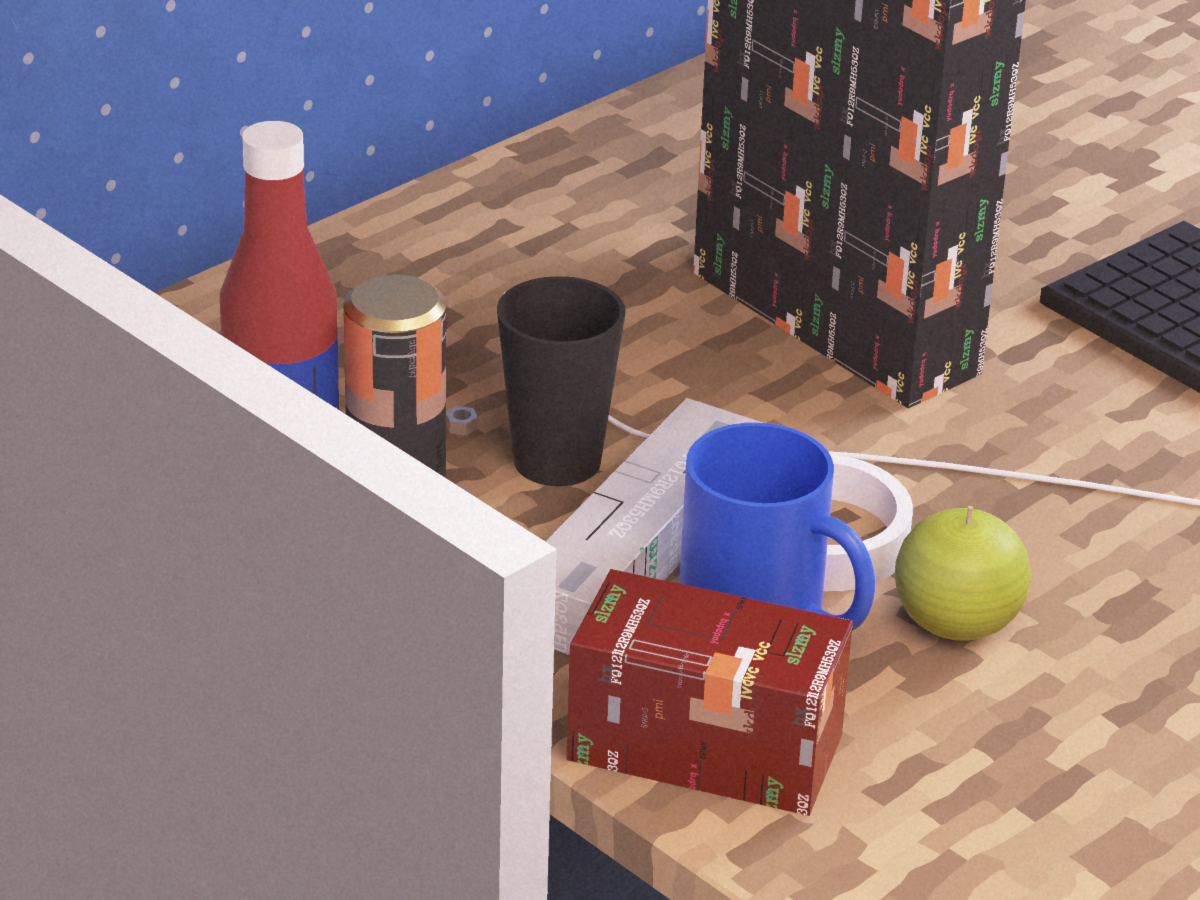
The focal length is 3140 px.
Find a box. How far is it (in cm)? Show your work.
Location: (708, 691)
Edge pixels: (569, 662), (842, 720)
Apparent size = √((842 - 569)² + (720 - 662)²) = 279 px
Physical size ≈ 13.7 cm
Distance from the camera = focal length · physical size / apparent size = 3140 · 13.7 / 279 = 154.2 cm
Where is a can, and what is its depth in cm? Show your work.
Location: (398, 364)
Edge pixels: (345, 376), (445, 376)
Apparent size = 445 - 345 = 100 px
Physical size ≈ 5.2 cm
Distance from the camera = focal length · physical size / apparent size = 3140 · 5.2 / 100 = 163.3 cm
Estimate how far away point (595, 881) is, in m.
2.67
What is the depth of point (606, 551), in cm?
160.8
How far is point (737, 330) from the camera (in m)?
1.86
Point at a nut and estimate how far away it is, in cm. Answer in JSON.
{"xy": [461, 420], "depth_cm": 175.5}
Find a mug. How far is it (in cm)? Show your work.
Location: (766, 534)
Edge pixels: (684, 491), (861, 540)
Apparent size = √((861 - 684)² + (540 - 491)²) = 184 px
Physical size ≈ 9.2 cm
Distance from the camera = focal length · physical size / apparent size = 3140 · 9.2 / 184 = 157.0 cm
